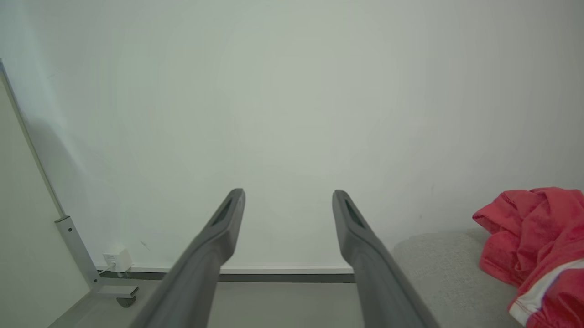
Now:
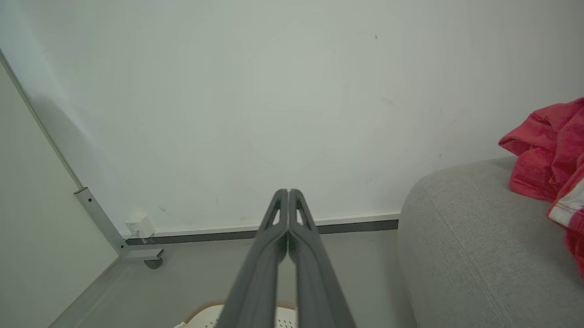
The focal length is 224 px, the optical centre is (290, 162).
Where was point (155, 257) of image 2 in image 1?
[128, 295]
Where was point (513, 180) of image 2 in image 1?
[483, 260]
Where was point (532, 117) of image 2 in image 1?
[502, 197]
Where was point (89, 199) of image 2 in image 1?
[69, 229]
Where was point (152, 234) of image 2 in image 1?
[129, 268]
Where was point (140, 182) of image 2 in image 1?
[124, 214]
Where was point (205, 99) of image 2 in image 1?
[200, 141]
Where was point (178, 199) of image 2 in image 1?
[160, 234]
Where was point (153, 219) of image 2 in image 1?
[132, 252]
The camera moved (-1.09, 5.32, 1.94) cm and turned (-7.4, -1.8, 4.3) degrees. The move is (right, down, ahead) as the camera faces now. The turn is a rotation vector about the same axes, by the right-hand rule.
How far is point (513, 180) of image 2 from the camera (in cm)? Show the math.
Same point in image 1: (483, 260)
Lens distortion: too large to triangulate
Estimated depth ≈ 28.9 cm
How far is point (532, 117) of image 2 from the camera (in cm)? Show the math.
Same point in image 1: (502, 197)
Lens distortion: too large to triangulate
Estimated depth ≈ 31.6 cm
